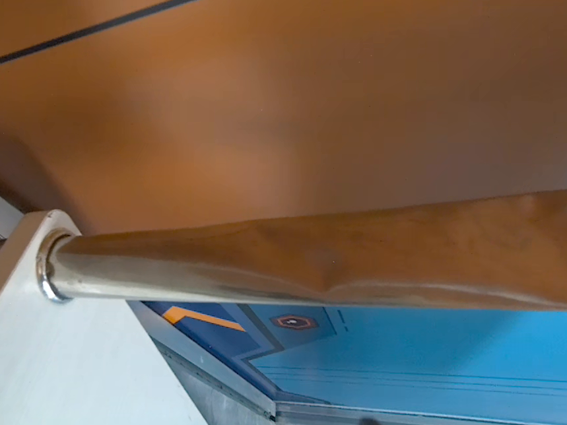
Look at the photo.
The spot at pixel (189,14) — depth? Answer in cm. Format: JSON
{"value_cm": 14.9}
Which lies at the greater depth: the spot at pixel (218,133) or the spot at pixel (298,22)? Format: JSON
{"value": "spot at pixel (218,133)"}
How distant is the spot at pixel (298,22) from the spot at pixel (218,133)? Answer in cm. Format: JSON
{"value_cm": 6.5}
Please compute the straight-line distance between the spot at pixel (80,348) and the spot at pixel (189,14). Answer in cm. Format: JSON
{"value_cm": 14.2}
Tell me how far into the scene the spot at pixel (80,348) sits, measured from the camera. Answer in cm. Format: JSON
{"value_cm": 18.8}
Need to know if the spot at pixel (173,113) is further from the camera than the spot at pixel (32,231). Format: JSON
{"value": true}
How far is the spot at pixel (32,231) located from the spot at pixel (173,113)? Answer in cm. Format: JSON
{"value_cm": 7.7}
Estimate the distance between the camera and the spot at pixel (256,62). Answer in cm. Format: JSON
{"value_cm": 16.9}
